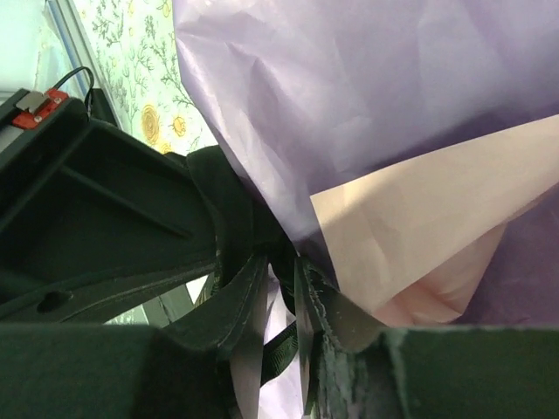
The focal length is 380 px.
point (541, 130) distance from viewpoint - 0.079 meters
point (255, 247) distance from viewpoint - 0.138 meters
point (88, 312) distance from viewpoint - 0.123 meters
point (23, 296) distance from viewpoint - 0.105 meters
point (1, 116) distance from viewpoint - 0.119 meters
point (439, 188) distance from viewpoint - 0.089 meters
